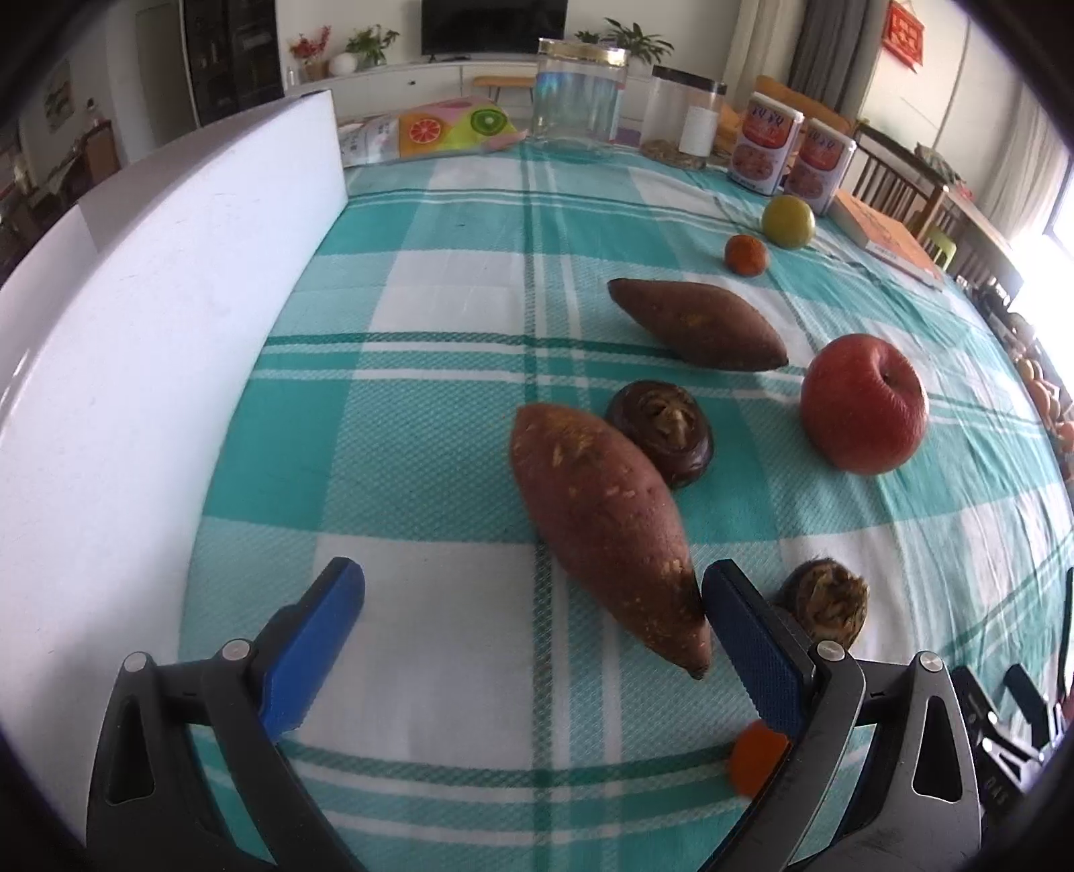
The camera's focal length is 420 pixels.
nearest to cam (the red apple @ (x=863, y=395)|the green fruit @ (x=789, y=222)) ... red apple
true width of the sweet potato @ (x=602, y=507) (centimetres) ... 3.6
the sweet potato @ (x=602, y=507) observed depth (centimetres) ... 11.0
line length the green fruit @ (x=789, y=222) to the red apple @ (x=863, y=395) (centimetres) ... 22.6
